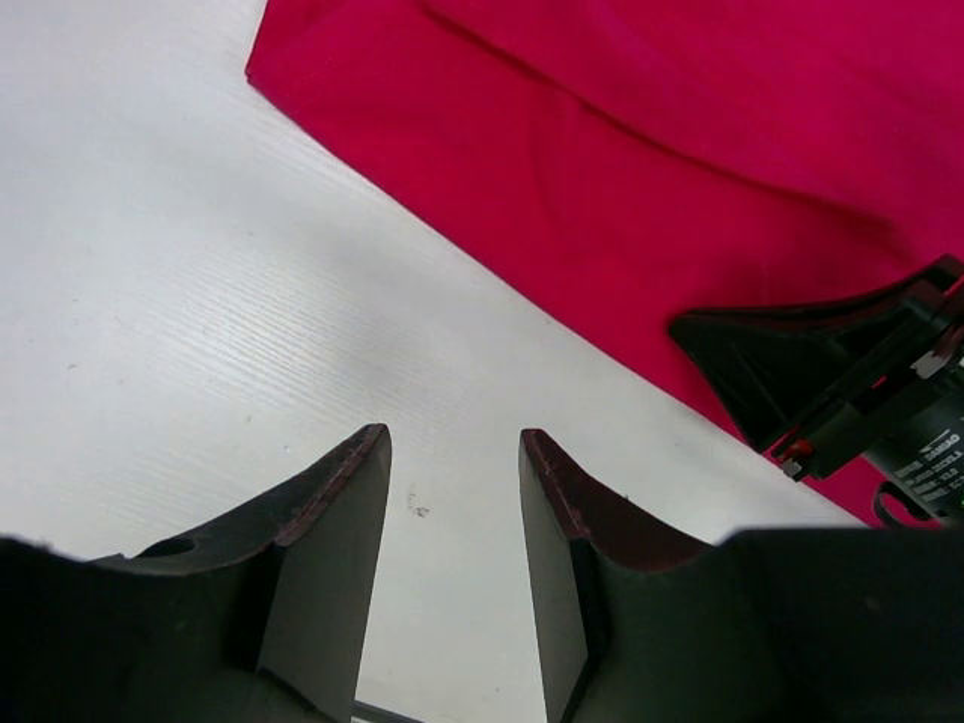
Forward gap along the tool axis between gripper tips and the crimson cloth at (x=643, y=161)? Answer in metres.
0.190 m
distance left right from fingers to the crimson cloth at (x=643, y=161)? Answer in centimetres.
9.0 cm to the right
